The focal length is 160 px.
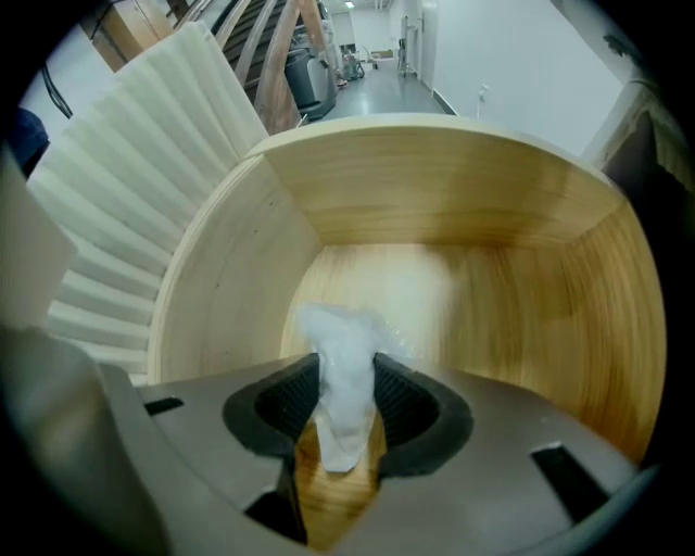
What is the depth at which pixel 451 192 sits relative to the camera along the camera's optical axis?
8.0cm

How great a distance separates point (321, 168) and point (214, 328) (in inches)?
4.11

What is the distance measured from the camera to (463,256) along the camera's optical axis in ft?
0.404

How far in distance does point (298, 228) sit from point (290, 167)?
0.165 ft

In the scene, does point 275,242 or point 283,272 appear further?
point 283,272

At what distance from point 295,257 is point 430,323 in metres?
0.119

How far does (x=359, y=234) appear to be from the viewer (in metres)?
0.136

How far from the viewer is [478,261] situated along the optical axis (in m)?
0.118

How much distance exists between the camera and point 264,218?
8.9 centimetres

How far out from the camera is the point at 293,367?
0.261 ft

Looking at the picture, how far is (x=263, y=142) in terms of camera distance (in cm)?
6.8

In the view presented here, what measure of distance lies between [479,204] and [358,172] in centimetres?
7.9

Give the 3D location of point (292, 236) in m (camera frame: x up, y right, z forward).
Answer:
(0.030, -0.041, 0.119)

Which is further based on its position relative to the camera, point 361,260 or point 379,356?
point 361,260

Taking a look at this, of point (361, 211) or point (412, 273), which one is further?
point (412, 273)

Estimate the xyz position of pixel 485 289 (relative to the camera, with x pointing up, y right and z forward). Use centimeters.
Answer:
(-1.2, 11.3, 11.0)

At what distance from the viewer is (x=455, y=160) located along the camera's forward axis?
0.061 meters

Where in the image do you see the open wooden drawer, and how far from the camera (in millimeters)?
[456, 217], 99 millimeters
